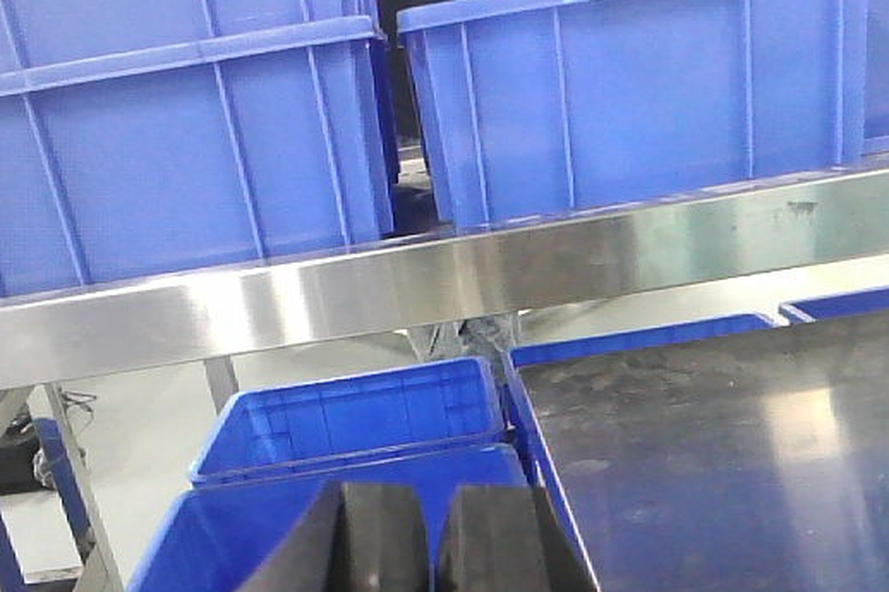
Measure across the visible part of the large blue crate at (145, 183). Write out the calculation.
Real span ≈ 15.3 cm
Opposite edges: (124, 53), (159, 271)
Span in pixels = √((159 − 124)² + (271 − 53)²) = 221 px
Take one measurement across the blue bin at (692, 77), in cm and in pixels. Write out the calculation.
Real span ≈ 32.1 cm
Opposite edges: (422, 119), (863, 51)
Span in pixels = √((863 − 422)² + (119 − 51)²) = 446 px
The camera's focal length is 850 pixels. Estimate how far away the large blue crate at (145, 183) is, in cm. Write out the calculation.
Depth = focal length × real span / span in pixels = 850 × 15.3 / 221 = 58.8 cm
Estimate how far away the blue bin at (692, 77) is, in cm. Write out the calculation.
Depth = focal length × real span / span in pixels = 850 × 32.1 / 446 = 61.2 cm
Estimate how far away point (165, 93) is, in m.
0.596
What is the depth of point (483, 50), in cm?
60.8
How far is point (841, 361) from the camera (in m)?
0.551
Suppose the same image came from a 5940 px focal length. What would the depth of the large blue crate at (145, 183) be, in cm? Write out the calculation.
Depth = focal length × real span / span in pixels = 5940 × 15.3 / 221 = 411.2 cm
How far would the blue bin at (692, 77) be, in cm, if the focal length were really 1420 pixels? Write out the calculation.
Depth = focal length × real span / span in pixels = 1420 × 32.1 / 446 = 102.2 cm
